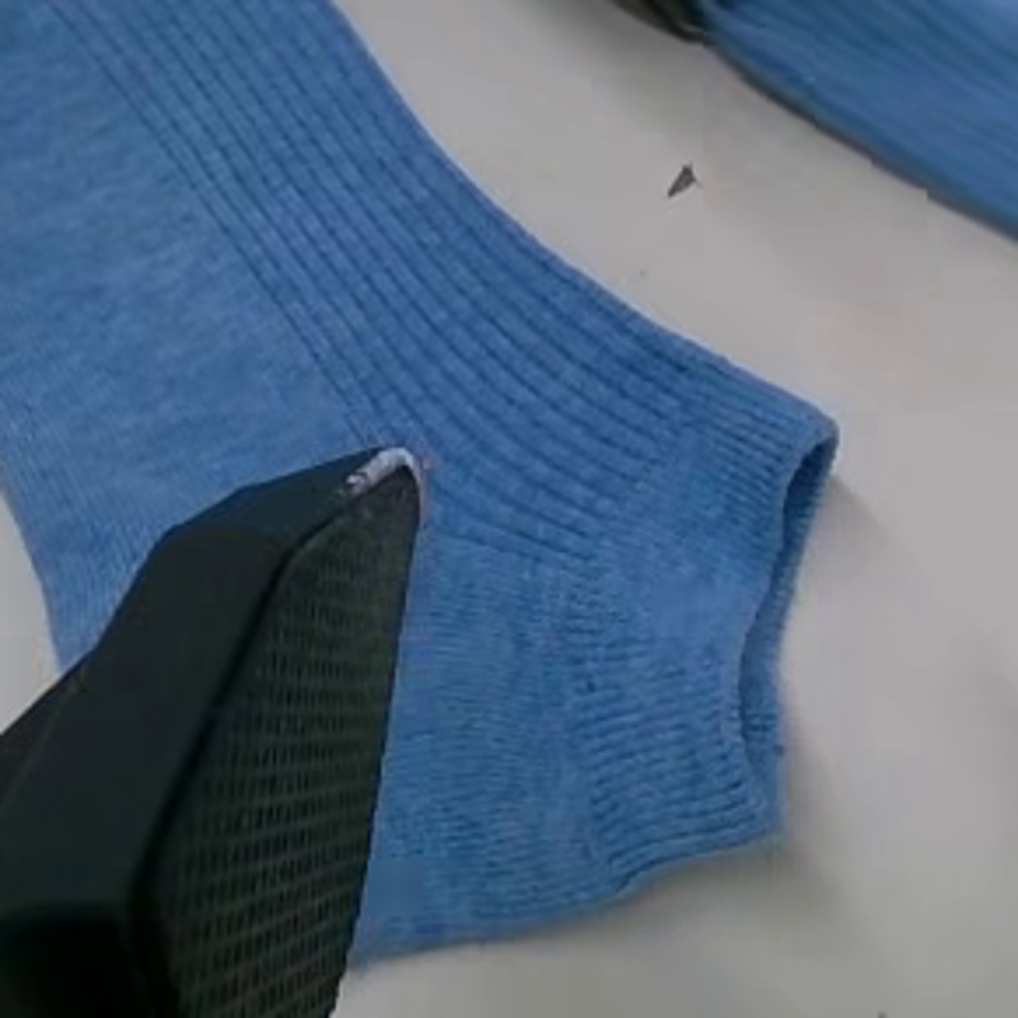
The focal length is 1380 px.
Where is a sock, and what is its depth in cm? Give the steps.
Pixel: (187, 267)
Endpoints: (25, 544), (428, 141)
Size in the image = √((428 - 25)² + (544 - 141)²) = 570 px
True size ≈ 8.0 cm
Distance = focal length × true size / size in the image = 1380 × 8.0 / 570 = 19.4 cm
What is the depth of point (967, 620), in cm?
18.4
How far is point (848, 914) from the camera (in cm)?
16.0
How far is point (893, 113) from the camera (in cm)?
22.2
